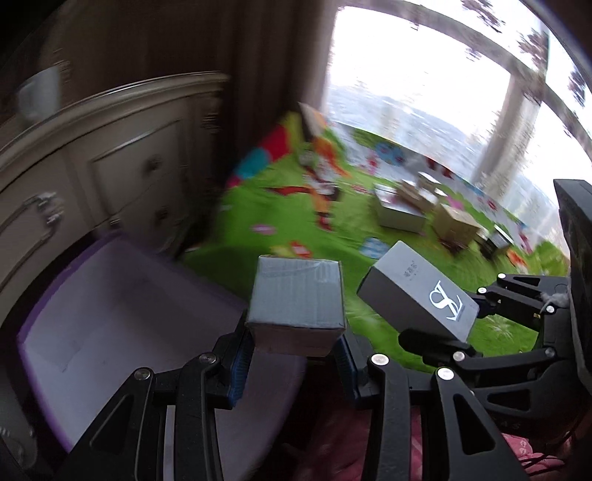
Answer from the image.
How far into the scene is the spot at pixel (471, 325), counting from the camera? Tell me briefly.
The spot at pixel (471, 325) sits 110 millimeters from the camera.
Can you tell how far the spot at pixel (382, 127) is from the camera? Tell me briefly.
The depth of the spot at pixel (382, 127) is 592 millimeters.
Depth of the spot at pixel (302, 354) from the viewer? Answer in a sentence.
Relative to the camera, the spot at pixel (302, 354) sits at a depth of 109 millimeters.
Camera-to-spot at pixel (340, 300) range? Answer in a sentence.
From where the picture was taken, the spot at pixel (340, 300) is about 92 millimeters away.
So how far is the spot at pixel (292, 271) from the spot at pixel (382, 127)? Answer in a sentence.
The Euclidean distance from the spot at pixel (292, 271) to the spot at pixel (382, 127) measures 695 millimeters.
